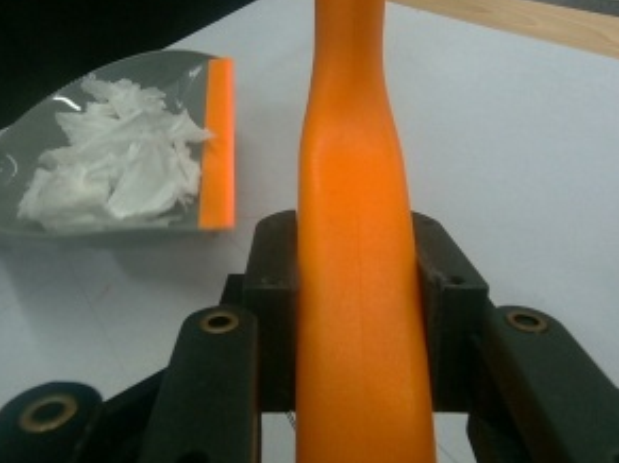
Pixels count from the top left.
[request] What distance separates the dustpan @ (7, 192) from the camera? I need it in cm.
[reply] The dustpan @ (7, 192) has a depth from the camera of 26.7 cm.
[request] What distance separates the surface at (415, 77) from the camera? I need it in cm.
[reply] The surface at (415, 77) has a depth from the camera of 37.4 cm.
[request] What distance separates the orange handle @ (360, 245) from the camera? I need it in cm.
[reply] The orange handle @ (360, 245) has a depth from the camera of 8.6 cm.
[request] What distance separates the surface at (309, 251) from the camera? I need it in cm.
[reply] The surface at (309, 251) has a depth from the camera of 8.7 cm.
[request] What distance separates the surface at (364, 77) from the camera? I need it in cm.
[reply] The surface at (364, 77) has a depth from the camera of 10.9 cm.
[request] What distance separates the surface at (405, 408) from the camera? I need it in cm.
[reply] The surface at (405, 408) has a depth from the camera of 7.3 cm.
